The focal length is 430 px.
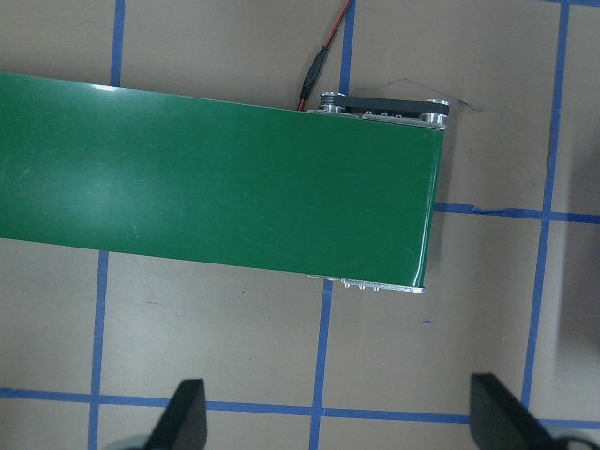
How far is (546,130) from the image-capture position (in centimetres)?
48.0

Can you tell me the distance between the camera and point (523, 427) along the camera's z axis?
0.365ft

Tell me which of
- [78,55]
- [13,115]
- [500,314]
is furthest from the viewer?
[500,314]

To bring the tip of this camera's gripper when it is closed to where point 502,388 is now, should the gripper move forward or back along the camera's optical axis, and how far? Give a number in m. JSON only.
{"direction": "back", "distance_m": 0.028}

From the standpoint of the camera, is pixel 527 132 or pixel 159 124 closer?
pixel 159 124

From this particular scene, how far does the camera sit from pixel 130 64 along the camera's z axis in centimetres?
45.6

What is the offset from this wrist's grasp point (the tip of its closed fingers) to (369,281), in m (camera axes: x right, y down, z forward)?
(0.050, -0.003, 0.252)

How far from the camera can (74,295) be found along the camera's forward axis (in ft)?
1.532

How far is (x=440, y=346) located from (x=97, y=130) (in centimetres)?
41.8

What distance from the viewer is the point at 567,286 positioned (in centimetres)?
49.1

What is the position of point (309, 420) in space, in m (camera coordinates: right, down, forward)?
(0.005, 0.223, 0.487)

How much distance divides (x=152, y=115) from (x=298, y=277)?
0.728 ft

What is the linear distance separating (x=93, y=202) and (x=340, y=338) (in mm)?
290

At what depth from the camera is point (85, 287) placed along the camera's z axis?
467mm

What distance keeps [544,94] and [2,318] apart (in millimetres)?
640

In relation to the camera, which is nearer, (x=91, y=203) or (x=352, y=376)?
(x=91, y=203)

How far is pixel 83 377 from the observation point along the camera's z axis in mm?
473

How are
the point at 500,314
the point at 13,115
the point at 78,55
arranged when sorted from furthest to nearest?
the point at 500,314
the point at 78,55
the point at 13,115

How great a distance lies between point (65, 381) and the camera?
1.548ft

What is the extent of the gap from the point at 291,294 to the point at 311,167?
15.2 centimetres

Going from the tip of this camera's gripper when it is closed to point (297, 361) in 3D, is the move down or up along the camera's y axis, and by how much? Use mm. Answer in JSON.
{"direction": "down", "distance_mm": 95}

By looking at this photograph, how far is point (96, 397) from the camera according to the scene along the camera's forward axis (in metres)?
0.475

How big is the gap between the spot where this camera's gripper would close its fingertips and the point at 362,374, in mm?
349

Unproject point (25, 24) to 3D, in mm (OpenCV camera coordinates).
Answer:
(-293, -207, 449)

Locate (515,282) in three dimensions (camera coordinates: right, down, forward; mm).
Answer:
(236, 68, 488)

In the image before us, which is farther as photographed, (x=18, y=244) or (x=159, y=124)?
(x=18, y=244)

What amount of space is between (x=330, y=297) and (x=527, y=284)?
22.4 centimetres
